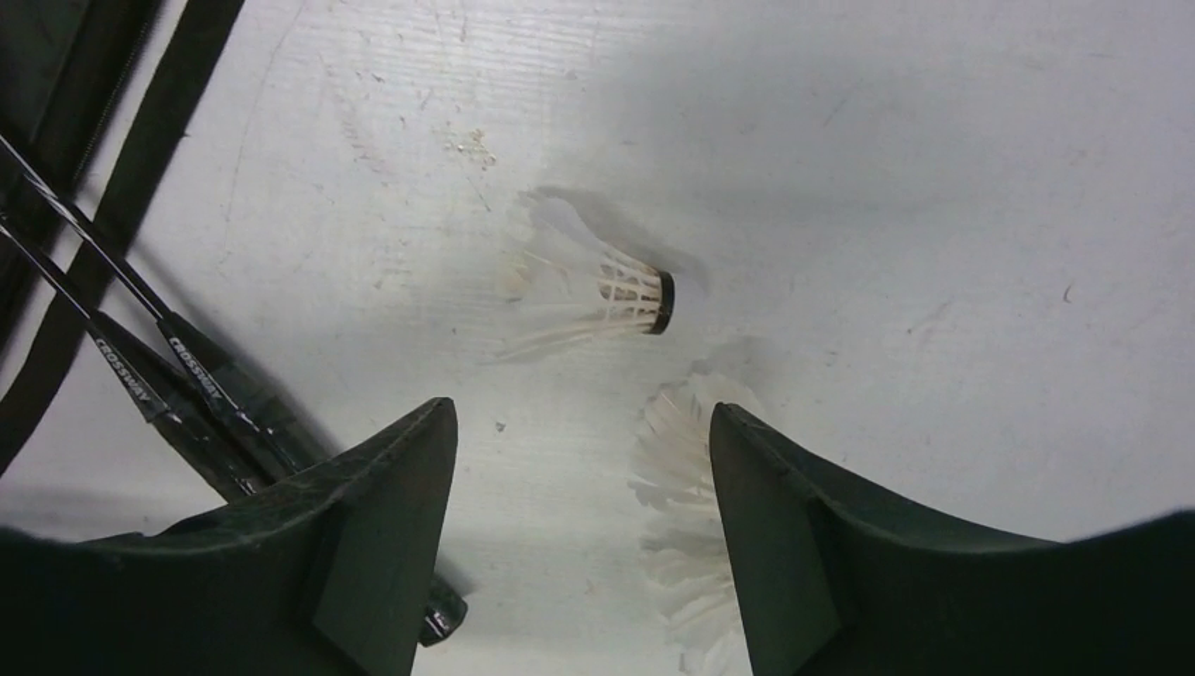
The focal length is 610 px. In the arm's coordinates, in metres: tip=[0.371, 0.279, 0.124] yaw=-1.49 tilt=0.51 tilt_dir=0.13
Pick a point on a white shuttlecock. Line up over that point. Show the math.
White shuttlecock: pixel (686, 562)
Where the gripper would land: (591, 279)
Offset right in the image ≈ 0.052 m
Offset up in the image ≈ -0.154 m
Image right, in the arm's axes = (cos(yaw), sin(yaw)) = (cos(-1.49), sin(-1.49)) = (0.081, -0.997)
Image up, in the arm's axes = (-sin(yaw), cos(yaw)) = (0.997, 0.081)
Move = offset right × image right + offset up × image up = 0.052 × (0.081, -0.997) + (-0.154) × (0.997, 0.081) = (-0.149, -0.064) m
Goal = tip + move = (0.371, 0.279) + (-0.149, -0.064) = (0.222, 0.215) m
Length of the move = √((-0.149)² + (-0.064)²) = 0.162 m
Already lined up (within 0.02 m)? 0.162 ≥ 0.02, so no
